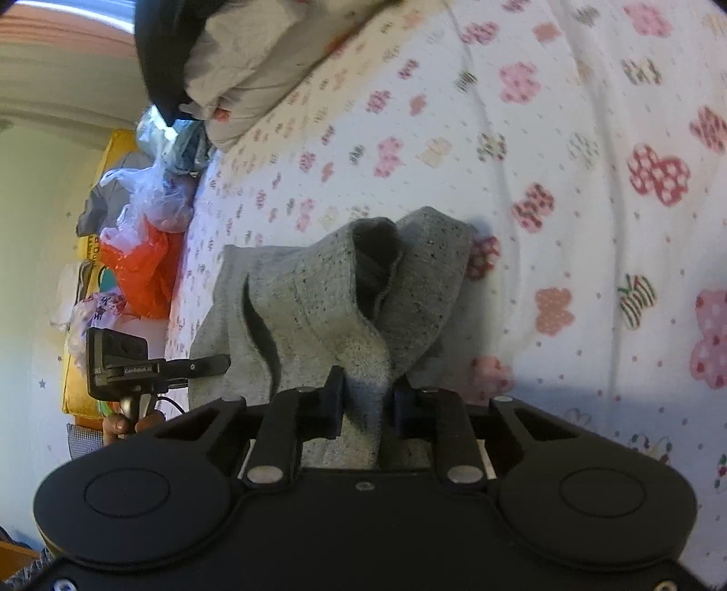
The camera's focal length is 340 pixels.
- viewer distance to the spot at pixel (351, 115): 288 mm.
- viewer distance to the spot at pixel (590, 377): 110 mm.
- viewer distance to the spot at pixel (558, 198): 132 mm.
- viewer distance to the spot at pixel (117, 112): 1168 mm.
